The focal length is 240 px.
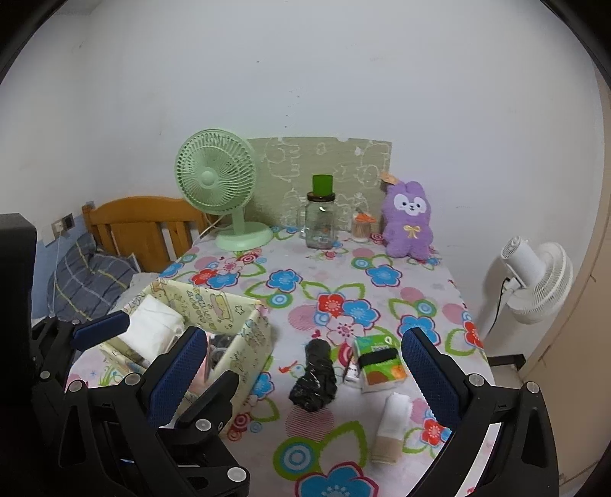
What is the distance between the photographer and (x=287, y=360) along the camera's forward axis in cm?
32.0

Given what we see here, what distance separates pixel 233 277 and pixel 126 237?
0.809 metres

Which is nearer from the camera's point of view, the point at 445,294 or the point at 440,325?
the point at 440,325

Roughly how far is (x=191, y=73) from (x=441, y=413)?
3.066 feet

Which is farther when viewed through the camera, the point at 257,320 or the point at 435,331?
the point at 435,331

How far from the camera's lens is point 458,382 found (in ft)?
0.203

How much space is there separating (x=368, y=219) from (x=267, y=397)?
48.0 centimetres

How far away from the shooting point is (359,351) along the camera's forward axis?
0.273m

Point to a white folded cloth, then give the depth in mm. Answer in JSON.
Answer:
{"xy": [157, 333], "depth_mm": 269}

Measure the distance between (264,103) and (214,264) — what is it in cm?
48.1

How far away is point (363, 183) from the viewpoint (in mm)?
642

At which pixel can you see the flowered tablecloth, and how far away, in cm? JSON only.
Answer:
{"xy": [306, 268], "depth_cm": 53.4}

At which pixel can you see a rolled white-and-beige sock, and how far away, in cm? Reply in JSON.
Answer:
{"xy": [391, 428], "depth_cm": 21.1}

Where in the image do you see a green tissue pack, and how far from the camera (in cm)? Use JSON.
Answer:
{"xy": [378, 359], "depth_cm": 26.1}

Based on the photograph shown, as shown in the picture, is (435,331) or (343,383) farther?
(435,331)

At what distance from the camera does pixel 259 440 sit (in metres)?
0.212

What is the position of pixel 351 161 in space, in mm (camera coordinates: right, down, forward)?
(138, -284, 618)

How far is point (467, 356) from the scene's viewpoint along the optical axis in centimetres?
29.1

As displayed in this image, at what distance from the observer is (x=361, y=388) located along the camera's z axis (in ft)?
0.894

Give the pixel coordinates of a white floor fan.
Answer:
[535, 275]

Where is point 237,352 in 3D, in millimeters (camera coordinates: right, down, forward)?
(-68, 94, 225)

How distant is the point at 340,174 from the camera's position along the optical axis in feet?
2.110
